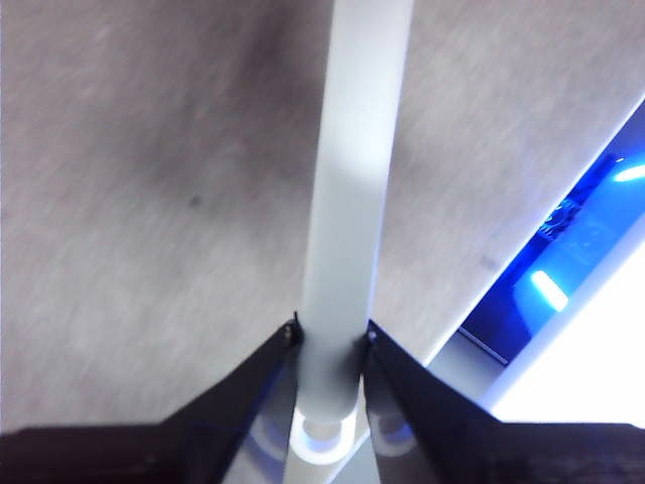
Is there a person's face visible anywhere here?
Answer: No, there is no face in view.
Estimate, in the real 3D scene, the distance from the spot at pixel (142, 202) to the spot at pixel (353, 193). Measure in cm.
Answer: ~18.3 cm
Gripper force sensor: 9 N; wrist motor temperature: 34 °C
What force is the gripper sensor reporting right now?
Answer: 9 N
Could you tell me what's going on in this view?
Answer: Two dark gripper fingers sit on either side of a long, pale, smooth strip or rod that runs up the picture. Behind it is a mottled grey-brown surface, and on the right there is a bright white area next to a glowing blue one.
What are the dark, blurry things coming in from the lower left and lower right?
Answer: The gripper's fingers
